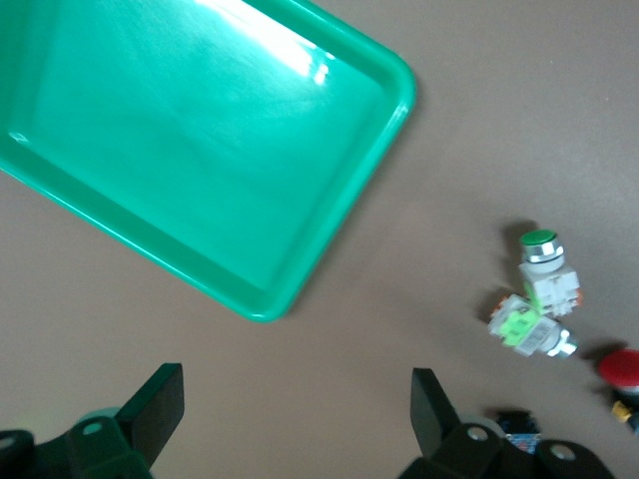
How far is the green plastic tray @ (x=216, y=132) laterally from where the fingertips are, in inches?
3.2 inches to the left

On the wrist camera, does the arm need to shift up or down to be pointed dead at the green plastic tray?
up

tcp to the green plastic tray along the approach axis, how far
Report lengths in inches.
7.1 inches

